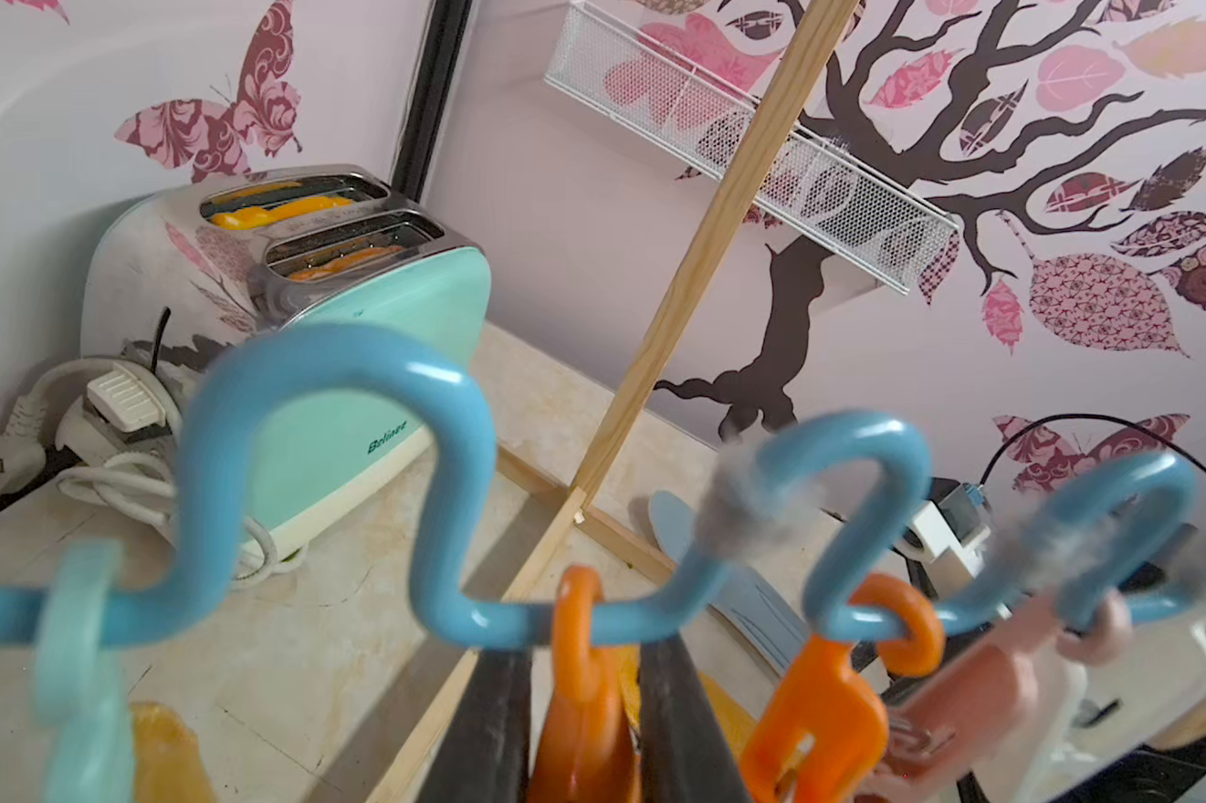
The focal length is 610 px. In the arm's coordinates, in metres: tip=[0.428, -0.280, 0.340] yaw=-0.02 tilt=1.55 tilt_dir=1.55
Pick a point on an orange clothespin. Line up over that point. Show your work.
Orange clothespin: at (586, 747)
Spot straight below the gripper: (573, 662)
Offset right in the image: about -0.003 m
Offset up in the image: about -0.017 m
Image right, in the arm's axes = (cos(yaw), sin(yaw)) = (cos(-0.02), sin(-0.02)) = (1.000, -0.020)
Image up, in the arm's axes = (-sin(yaw), cos(yaw)) = (0.020, 1.000)
Move = offset right * image right + offset up * image up = -0.003 * (1.000, -0.020) + (-0.017) * (0.020, 1.000) = (-0.003, -0.017) m
Target = tip + move = (0.428, -0.280) + (-0.003, -0.017) = (0.425, -0.297) m
Distance to move = sqrt((-0.003)^2 + (-0.017)^2) = 0.017 m
Lined up before moving (within 0.02 m)? 0.017 < 0.02, so yes
